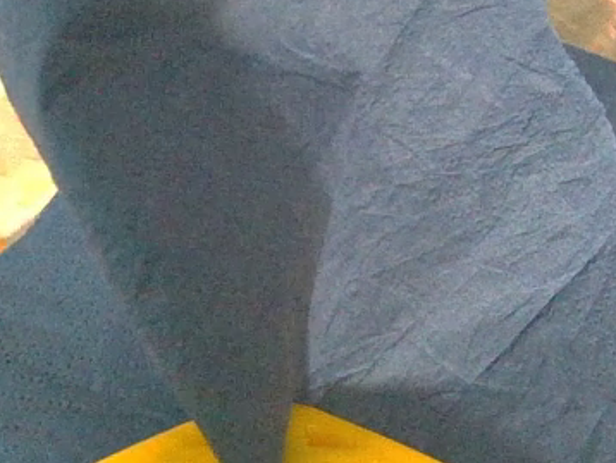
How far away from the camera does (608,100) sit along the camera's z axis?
278 mm

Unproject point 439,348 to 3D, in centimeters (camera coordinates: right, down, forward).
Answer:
(2.2, 2.0, 11.8)

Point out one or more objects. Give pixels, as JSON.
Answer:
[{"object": "blue napkin", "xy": [406, 207]}]

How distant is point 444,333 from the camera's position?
0.12m

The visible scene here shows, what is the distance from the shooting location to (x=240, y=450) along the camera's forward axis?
7.6 centimetres

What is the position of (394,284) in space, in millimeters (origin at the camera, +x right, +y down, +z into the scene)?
(15, 9, 117)

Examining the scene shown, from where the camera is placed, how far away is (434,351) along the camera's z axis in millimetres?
117

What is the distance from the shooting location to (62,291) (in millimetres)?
108

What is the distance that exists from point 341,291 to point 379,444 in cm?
3.6

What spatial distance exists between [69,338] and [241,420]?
0.04 metres

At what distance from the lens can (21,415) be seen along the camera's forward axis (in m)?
0.10

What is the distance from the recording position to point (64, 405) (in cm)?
10.2

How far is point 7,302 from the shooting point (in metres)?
0.11
